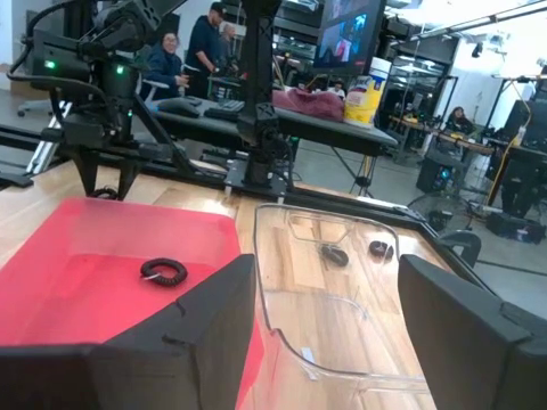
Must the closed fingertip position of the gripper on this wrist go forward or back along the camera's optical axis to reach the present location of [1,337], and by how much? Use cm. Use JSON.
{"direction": "forward", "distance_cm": 17.8}

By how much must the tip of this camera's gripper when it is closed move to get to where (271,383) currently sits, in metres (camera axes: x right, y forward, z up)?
(-0.019, 0.214, -0.137)

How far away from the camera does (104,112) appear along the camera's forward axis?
0.503 m

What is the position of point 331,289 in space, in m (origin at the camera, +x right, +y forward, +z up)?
(0.077, 0.485, -0.112)

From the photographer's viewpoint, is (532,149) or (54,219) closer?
(54,219)

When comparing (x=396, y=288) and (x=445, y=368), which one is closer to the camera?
(x=445, y=368)

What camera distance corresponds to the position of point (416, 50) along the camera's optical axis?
16.107 feet

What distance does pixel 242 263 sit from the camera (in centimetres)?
9.7

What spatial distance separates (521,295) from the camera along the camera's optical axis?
2.649 meters

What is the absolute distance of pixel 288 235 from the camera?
24.56 inches

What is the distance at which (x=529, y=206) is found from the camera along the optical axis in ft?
13.217

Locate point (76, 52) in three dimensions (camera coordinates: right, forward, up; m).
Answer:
(-0.255, 0.497, 0.198)

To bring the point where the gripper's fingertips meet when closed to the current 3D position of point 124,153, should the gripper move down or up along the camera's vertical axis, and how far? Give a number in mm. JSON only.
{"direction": "up", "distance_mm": 94}

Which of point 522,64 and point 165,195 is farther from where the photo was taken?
point 522,64

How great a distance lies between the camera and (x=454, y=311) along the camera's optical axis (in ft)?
0.242

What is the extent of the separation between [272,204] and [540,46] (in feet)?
17.760

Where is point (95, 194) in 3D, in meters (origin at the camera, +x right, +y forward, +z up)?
(-0.272, 0.584, 0.017)

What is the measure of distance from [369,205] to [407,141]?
14.380 ft

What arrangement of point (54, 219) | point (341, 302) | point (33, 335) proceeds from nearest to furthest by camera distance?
1. point (33, 335)
2. point (54, 219)
3. point (341, 302)

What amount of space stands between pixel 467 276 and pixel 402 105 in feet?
15.434

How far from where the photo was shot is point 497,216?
382.9cm

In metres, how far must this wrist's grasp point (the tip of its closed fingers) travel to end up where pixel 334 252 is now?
0.493

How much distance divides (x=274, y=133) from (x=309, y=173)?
94.63 inches

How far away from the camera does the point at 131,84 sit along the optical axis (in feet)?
1.728

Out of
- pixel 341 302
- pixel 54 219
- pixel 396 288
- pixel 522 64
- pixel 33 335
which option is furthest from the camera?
pixel 522 64

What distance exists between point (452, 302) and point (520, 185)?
189.76 inches

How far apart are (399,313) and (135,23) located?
1.700 feet
